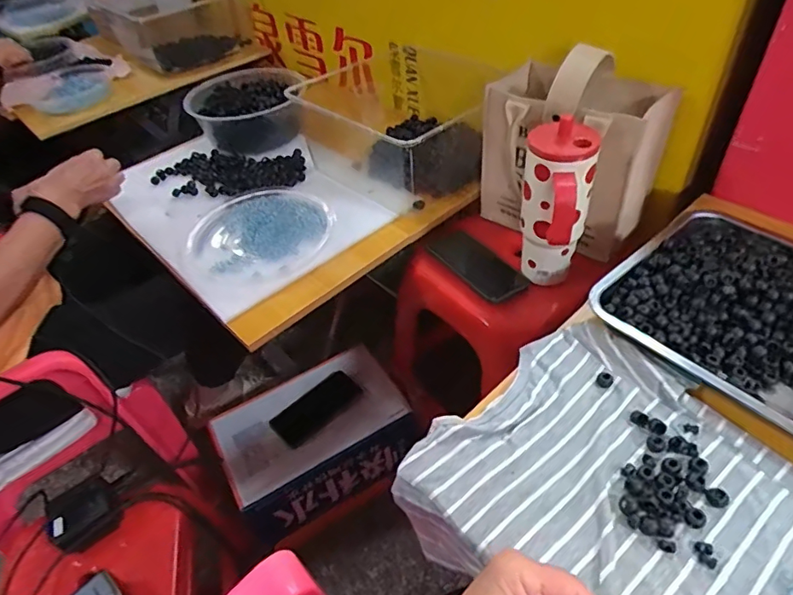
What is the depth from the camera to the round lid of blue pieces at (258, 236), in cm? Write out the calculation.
Edges: (184, 256), (333, 219)
True size across the view ≈ 24.3 cm
Size in the image = √((333 − 184)² + (256 − 219)²) = 154 px
Focal length ≈ 520 px
Distance = focal length × true size ÷ size in the image = 520 × 24.3 ÷ 154 = 82.1 cm
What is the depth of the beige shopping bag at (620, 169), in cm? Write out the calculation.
Edges: (586, 44), (518, 231)
True size across the view ≈ 29.2 cm
Size in the image = √((586 − 518)² + (231 − 44)²) = 199 px
Distance = focal length × true size ÷ size in the image = 520 × 29.2 ÷ 199 = 76.3 cm
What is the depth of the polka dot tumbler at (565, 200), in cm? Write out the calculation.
Edges: (568, 115), (537, 285)
True size across the view ≈ 22.7 cm
Size in the image = √((568 − 537)² + (285 − 115)²) = 173 px
Distance = focal length × true size ÷ size in the image = 520 × 22.7 ÷ 173 = 68.2 cm
